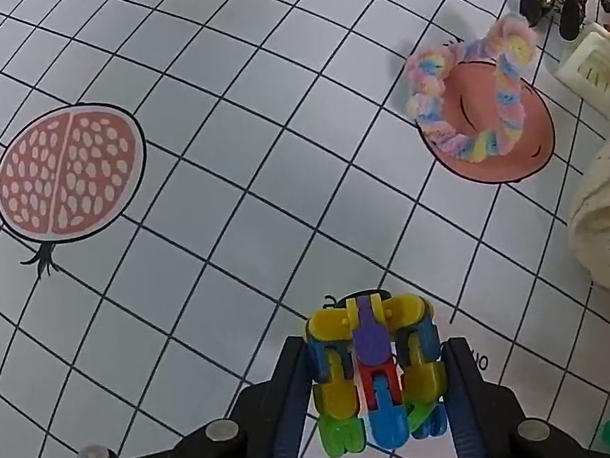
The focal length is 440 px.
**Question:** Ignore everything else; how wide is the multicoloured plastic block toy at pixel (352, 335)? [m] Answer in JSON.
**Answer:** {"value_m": 0.033}

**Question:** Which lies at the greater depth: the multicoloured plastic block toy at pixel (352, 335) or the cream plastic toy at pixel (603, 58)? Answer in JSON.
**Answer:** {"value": "cream plastic toy"}

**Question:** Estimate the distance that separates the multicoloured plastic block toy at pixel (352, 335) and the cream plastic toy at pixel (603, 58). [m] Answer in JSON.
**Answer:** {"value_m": 0.217}

